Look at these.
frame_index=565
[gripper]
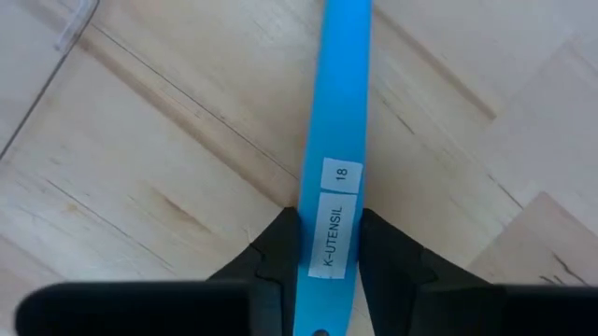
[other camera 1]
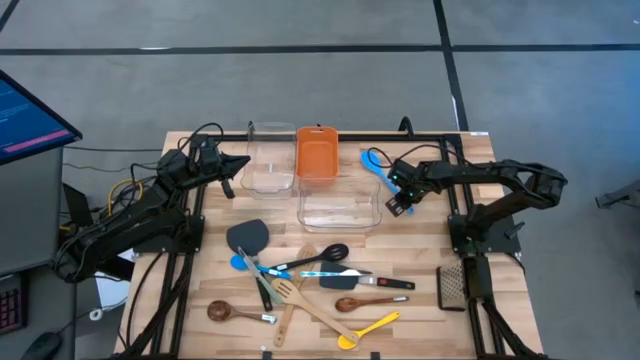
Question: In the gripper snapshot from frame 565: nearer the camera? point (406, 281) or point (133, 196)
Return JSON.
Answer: {"value": "point (406, 281)"}

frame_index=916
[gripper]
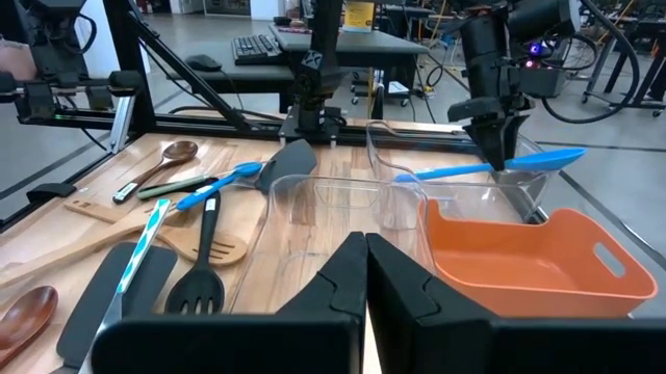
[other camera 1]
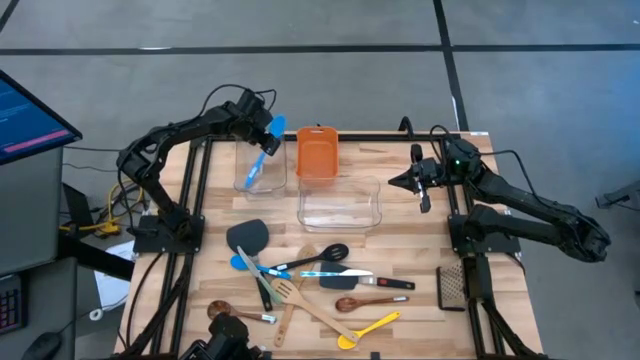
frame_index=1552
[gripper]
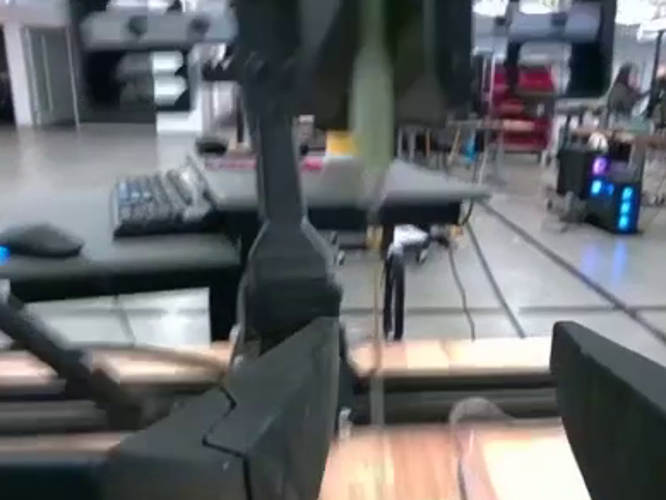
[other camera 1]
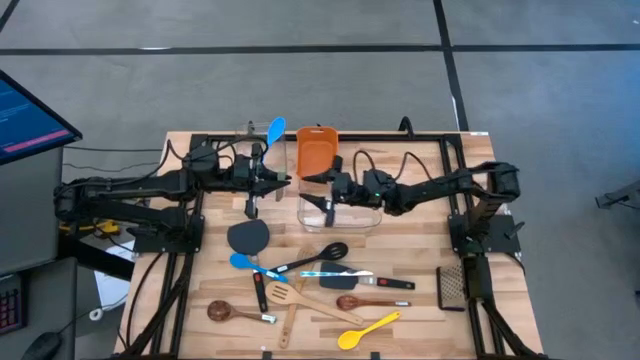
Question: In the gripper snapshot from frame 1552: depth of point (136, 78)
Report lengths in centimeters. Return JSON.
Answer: {"value_cm": 20}

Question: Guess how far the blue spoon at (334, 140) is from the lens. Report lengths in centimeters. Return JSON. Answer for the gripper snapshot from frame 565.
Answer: {"value_cm": 9}

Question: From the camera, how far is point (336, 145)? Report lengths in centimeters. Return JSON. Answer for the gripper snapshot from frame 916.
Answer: {"value_cm": 73}

